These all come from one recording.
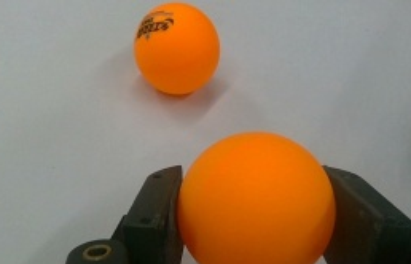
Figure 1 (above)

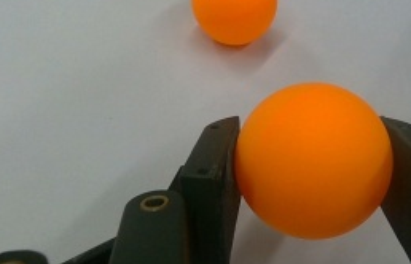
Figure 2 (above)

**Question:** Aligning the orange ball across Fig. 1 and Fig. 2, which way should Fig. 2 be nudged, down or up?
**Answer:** down

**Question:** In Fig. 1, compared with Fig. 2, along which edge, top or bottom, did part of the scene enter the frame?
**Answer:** top

